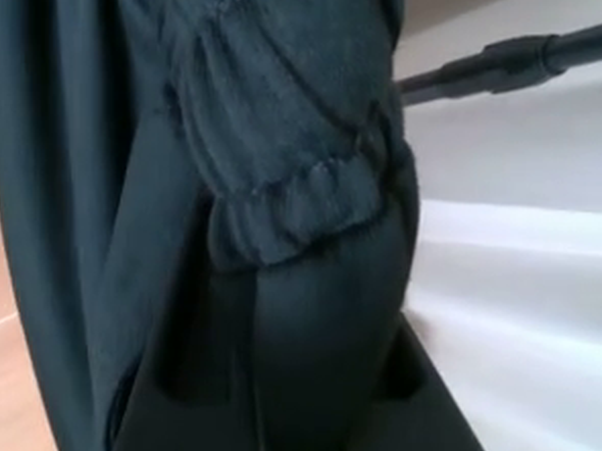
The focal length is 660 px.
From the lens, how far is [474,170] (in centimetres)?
86.0

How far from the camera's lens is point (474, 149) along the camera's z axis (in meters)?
0.87

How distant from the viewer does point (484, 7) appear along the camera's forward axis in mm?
680

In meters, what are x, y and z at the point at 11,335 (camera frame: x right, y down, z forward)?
(-0.493, 0.188, 1.061)

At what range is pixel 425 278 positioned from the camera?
1081mm

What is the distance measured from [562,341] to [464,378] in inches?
12.78

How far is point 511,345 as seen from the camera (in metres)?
0.94

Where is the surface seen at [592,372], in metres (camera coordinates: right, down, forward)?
(0.339, 0.173, 0.822)

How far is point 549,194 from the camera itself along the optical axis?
73.9cm

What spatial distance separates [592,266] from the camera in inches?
29.72

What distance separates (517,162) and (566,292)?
0.16 metres

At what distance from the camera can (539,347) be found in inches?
34.73

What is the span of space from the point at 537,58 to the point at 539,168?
38.4 centimetres

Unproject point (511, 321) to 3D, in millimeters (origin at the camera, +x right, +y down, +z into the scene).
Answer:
(273, 127, 911)

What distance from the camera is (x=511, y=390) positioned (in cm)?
101.2
